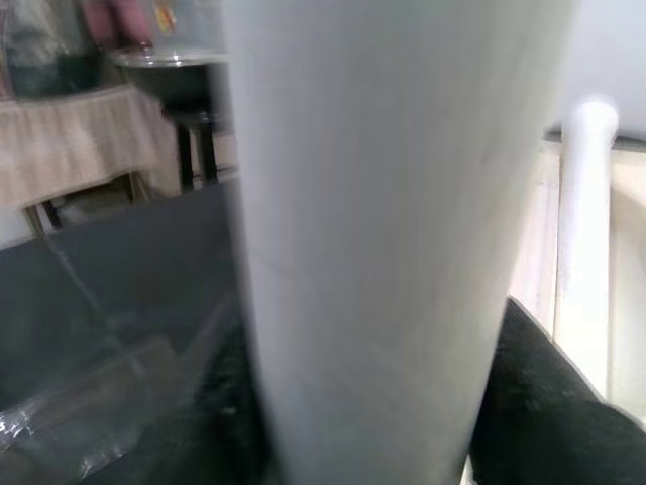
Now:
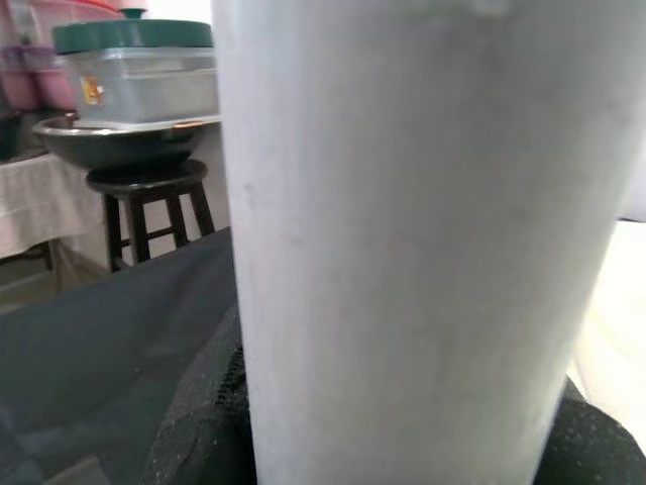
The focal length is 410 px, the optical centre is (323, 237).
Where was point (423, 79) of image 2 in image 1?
out of view
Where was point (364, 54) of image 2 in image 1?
out of view
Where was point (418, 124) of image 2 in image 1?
out of view
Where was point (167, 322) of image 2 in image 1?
[222, 241]
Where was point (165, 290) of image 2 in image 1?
[223, 212]
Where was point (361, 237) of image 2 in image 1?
out of view
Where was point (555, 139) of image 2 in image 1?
out of view
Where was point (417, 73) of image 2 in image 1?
out of view
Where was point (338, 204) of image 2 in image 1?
out of view
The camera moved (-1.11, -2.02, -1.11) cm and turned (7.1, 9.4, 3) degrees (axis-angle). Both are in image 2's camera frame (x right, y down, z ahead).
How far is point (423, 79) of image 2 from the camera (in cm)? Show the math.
Match in image 1: out of view, so can't triangulate
Depth by eye ~ 4.1 cm
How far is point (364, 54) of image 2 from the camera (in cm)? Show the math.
Match in image 1: out of view, so can't triangulate
Depth by eye ~ 4.1 cm
